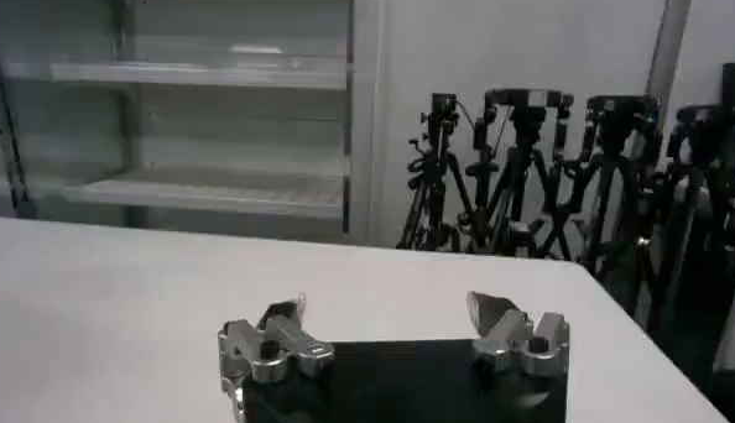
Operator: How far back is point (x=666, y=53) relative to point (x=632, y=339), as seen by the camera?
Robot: By about 3.4 feet.
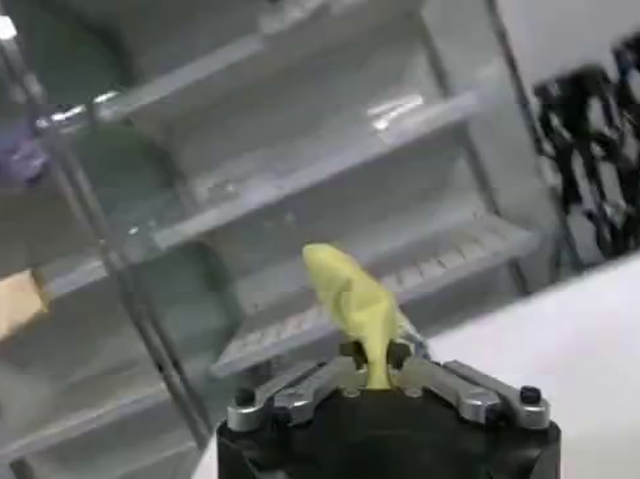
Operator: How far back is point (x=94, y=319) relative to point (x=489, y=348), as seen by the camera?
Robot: By about 3.3 feet.
